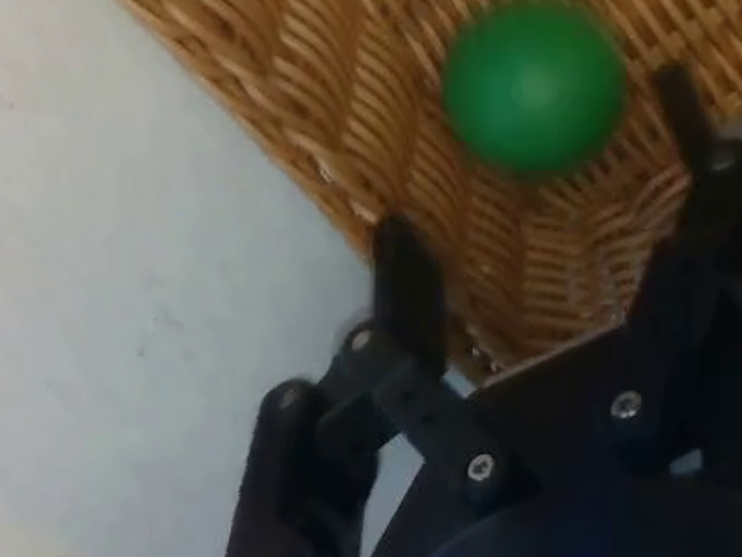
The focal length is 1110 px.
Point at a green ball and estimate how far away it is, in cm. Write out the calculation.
Position in the image: (535, 79)
Edge pixels: (478, 18), (593, 156)
Apparent span = √((593 − 478)² + (156 − 18)²) = 180 px
True span ≈ 4.5 cm
Depth = focal length × true span ÷ apparent span = 1110 × 4.5 ÷ 180 = 27.8 cm
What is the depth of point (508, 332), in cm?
29.1
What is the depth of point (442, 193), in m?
0.287
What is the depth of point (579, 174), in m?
0.312
